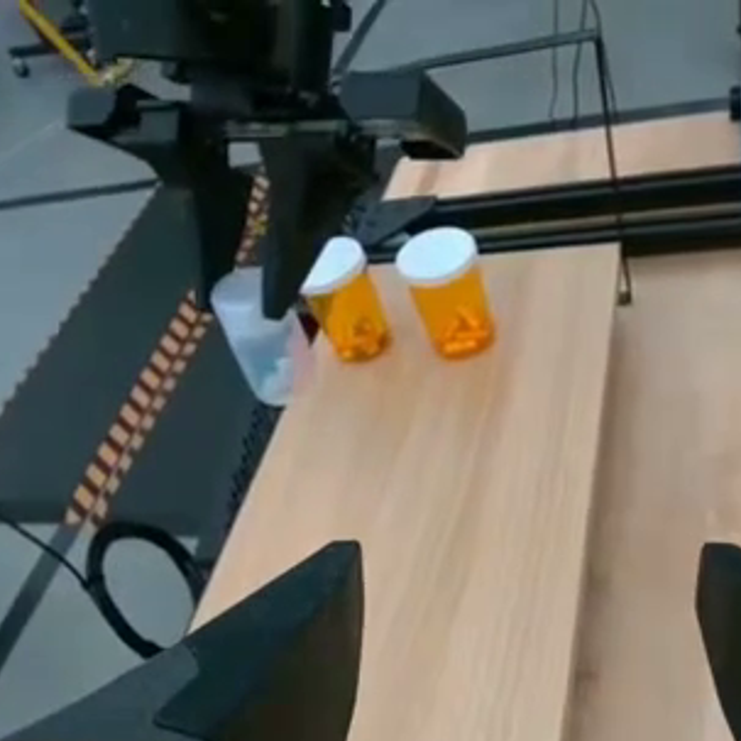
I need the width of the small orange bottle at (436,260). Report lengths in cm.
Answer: 4.0
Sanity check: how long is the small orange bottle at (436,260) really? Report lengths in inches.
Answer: 2.9
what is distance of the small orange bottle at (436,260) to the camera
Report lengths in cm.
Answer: 43.5
